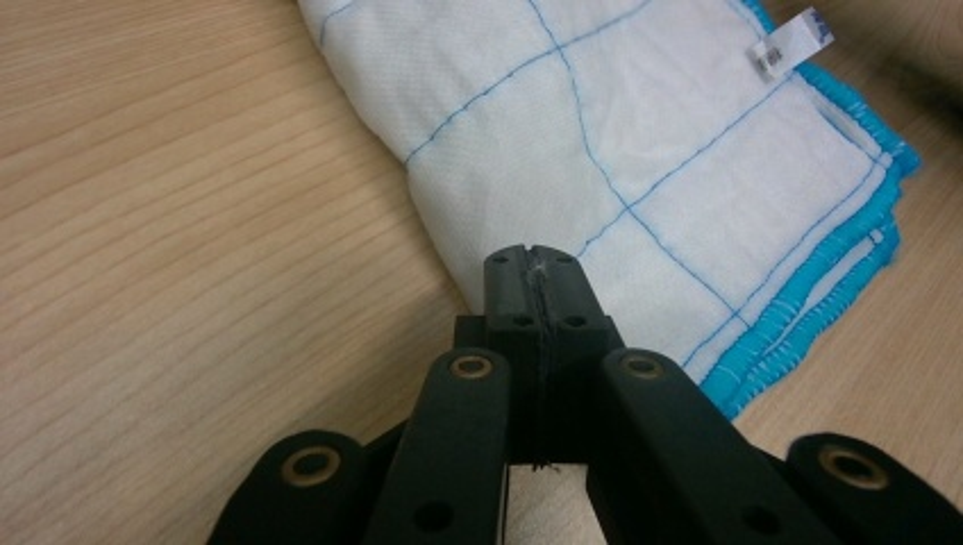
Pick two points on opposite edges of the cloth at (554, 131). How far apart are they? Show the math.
Actual span ≈ 18.1 cm
Edge pixels: (312, 32), (879, 265)
Apparent span = √((879 − 312)² + (265 − 32)²) = 613 px
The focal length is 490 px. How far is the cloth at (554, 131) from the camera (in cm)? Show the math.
Distance from the camera = focal length × actual span ÷ apparent span = 490 × 18.1 ÷ 613 = 14.5 cm
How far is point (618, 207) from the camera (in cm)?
13.7
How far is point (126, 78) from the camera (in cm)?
12.9
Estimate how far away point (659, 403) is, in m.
0.06
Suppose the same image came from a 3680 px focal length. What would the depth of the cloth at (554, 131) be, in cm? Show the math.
Distance from the camera = focal length × actual span ÷ apparent span = 3680 × 18.1 ÷ 613 = 108.7 cm
